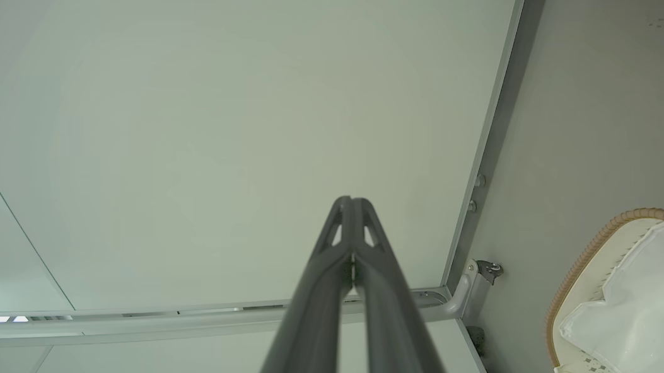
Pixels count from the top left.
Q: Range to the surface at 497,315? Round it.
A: about 33 inches
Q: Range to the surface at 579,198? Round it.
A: about 22 inches
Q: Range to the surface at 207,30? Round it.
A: about 23 inches
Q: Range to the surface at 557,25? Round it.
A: about 23 inches
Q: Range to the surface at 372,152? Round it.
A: about 29 inches
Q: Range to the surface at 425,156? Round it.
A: about 30 inches
